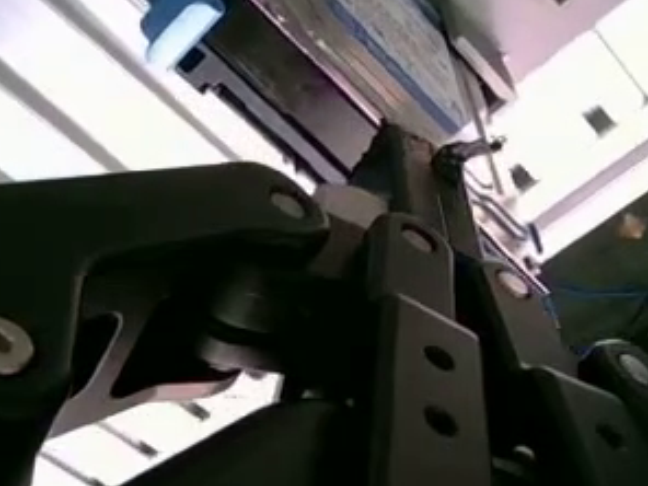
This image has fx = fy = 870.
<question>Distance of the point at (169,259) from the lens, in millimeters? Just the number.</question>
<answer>98</answer>
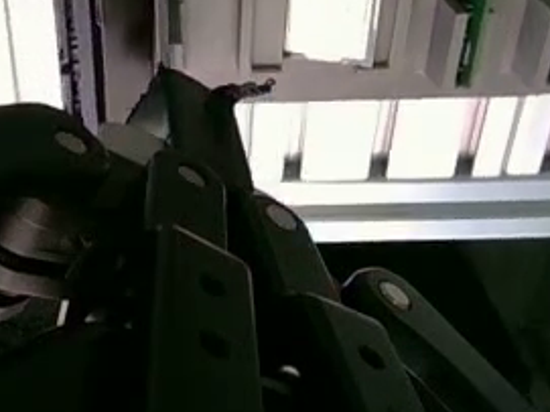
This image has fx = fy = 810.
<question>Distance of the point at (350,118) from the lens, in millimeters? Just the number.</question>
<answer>363</answer>
